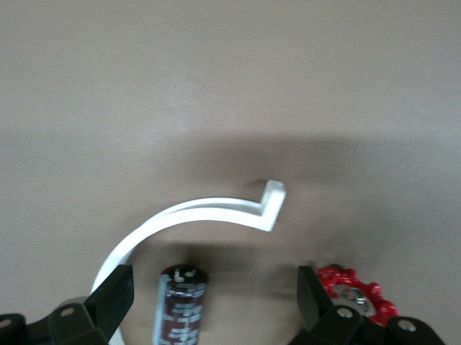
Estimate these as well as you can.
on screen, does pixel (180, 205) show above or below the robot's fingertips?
In the photo, pixel (180, 205) is above the robot's fingertips.
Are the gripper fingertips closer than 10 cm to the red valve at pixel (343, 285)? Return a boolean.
True
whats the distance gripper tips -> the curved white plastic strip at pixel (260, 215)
0.047 m, roughly.
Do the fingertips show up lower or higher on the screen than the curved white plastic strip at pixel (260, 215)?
In the camera image, the fingertips appear lower than the curved white plastic strip at pixel (260, 215).
